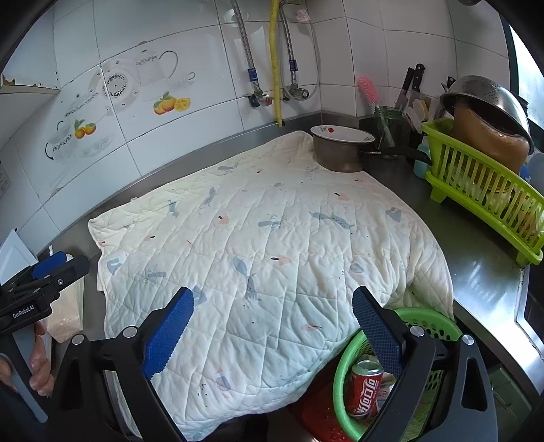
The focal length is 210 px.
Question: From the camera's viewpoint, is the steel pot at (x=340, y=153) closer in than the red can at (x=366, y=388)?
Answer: No

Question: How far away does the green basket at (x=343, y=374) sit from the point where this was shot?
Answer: From the lens, the green basket at (x=343, y=374) is about 25.3 cm away.

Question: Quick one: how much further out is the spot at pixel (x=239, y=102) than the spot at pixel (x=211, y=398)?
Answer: The depth gap between the spot at pixel (x=211, y=398) and the farther spot at pixel (x=239, y=102) is 32.4 cm.

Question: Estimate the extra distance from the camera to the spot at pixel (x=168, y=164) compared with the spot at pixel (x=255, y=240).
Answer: The spot at pixel (x=168, y=164) is more remote from the camera than the spot at pixel (x=255, y=240) by 10.2 cm.

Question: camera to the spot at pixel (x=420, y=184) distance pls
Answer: Along the camera's viewing axis, the spot at pixel (x=420, y=184) is 46.4 cm out.

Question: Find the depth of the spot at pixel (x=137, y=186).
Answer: The estimated depth of the spot at pixel (x=137, y=186) from the camera is 46.8 cm.

